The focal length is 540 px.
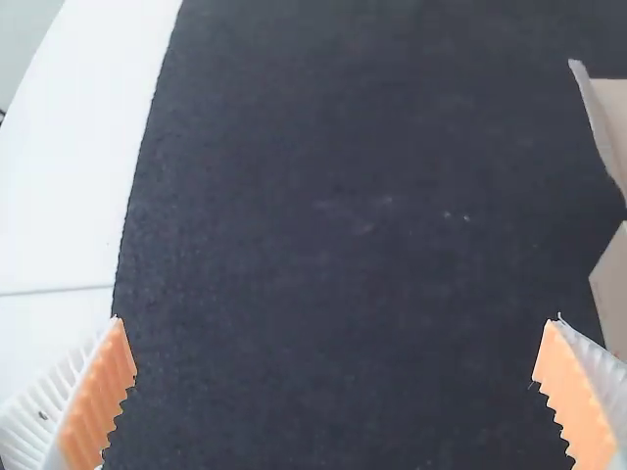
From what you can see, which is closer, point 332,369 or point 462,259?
point 332,369

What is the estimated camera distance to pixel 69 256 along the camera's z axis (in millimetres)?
467

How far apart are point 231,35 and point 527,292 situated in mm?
442

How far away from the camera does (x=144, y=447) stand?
359mm

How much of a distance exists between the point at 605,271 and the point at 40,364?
488 mm

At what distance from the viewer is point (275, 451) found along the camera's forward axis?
0.356 meters

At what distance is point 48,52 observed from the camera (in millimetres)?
655

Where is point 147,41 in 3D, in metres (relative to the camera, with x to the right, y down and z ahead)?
(-0.247, -0.264, 0.617)

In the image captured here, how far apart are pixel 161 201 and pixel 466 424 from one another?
32.6 centimetres

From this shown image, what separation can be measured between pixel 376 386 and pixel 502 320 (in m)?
0.107

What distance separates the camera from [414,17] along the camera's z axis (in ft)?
1.917

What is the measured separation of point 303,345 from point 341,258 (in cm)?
7.7

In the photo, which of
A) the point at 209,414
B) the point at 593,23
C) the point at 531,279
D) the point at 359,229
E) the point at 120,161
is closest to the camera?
the point at 209,414

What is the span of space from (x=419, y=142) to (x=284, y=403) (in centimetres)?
26.1

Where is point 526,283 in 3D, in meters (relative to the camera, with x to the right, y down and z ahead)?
(0.149, 0.031, 0.405)

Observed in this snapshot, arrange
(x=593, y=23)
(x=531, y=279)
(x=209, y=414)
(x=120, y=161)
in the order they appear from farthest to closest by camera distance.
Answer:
(x=593, y=23) → (x=120, y=161) → (x=531, y=279) → (x=209, y=414)

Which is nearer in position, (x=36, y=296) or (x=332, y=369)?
(x=332, y=369)

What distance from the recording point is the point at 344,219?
17.58 inches

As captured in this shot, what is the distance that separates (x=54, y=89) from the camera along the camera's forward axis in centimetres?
60.2

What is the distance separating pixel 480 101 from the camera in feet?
1.657

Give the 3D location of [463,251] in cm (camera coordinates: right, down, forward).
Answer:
(10.1, 0.5, 42.3)

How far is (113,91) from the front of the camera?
22.58 inches
